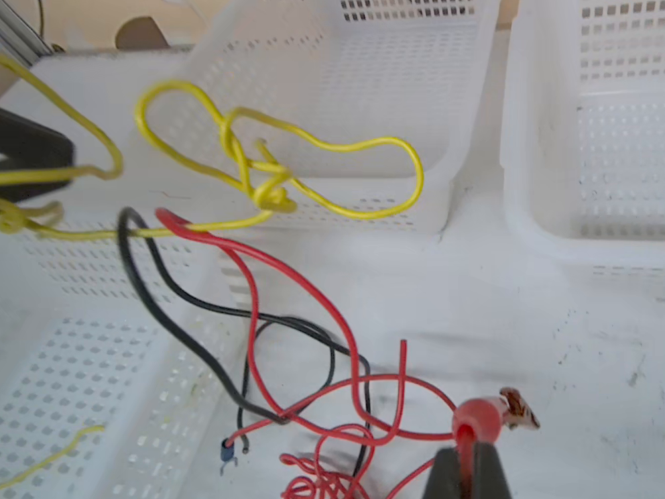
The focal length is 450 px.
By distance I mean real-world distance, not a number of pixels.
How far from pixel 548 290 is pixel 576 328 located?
0.106 ft

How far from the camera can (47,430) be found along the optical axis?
41.0 centimetres

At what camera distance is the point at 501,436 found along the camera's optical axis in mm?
269

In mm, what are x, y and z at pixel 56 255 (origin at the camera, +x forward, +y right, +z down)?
(422, -199, 1)

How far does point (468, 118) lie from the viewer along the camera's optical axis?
27.3 centimetres

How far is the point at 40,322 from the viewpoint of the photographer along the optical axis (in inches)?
18.44

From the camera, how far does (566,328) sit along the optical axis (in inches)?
11.10

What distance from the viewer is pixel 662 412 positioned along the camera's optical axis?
0.766ft

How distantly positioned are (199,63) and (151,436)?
285 millimetres

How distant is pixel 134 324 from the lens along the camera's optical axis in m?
0.434

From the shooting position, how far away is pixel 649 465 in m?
0.226

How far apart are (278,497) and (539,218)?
230 millimetres

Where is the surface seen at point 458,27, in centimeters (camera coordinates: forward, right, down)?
(48.8, 14.4, -24.1)

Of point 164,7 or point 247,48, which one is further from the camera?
point 164,7

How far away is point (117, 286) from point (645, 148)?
0.441 m

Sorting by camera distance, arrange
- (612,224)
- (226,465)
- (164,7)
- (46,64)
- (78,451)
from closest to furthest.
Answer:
(612,224) < (226,465) < (78,451) < (164,7) < (46,64)

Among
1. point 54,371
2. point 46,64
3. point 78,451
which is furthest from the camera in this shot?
point 46,64

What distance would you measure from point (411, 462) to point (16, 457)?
0.945ft

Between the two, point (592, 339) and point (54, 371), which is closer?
point (592, 339)

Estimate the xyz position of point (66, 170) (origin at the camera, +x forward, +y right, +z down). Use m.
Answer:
(0.177, -0.082, -0.025)

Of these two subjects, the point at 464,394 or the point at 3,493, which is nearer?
the point at 464,394

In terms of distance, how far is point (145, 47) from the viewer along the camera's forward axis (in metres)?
0.769

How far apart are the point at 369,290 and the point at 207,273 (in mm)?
123
